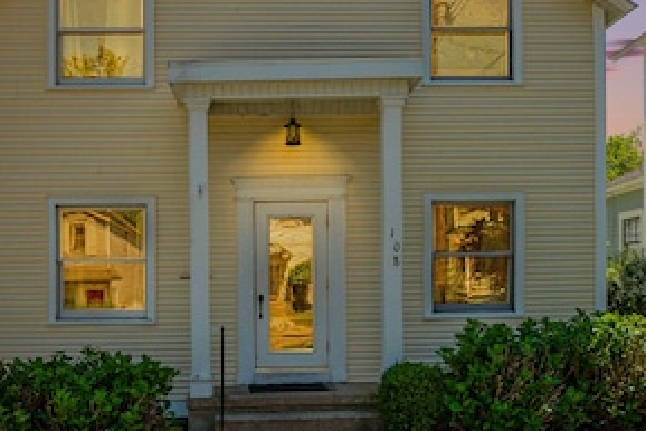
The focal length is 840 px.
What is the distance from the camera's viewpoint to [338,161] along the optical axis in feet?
34.4

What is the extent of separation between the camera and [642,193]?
22.1 metres

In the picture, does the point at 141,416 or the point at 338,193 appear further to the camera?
the point at 338,193

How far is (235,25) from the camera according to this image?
1047 centimetres

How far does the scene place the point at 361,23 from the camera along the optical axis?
10.6 m

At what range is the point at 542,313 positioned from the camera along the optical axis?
34.9 ft

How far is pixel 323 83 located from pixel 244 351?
340 centimetres

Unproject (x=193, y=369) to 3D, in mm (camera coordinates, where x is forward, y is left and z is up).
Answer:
(9575, 1489, -1767)

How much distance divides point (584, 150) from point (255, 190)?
4223mm

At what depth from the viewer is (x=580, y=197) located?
1083 cm

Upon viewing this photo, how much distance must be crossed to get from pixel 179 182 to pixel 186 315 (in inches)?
64.7

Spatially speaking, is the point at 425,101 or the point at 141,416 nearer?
the point at 141,416

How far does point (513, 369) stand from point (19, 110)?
6519mm

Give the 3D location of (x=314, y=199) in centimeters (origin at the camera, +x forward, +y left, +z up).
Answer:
(1043, 12, 19)

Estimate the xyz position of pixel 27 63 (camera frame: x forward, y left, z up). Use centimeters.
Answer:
(1022, 361, 186)

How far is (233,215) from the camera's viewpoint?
10.3 meters

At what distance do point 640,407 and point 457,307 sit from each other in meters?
2.47

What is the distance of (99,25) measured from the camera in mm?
10425

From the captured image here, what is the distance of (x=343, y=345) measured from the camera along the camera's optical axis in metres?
10.4

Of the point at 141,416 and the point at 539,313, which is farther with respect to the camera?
the point at 539,313

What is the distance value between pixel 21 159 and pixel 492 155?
19.1 ft
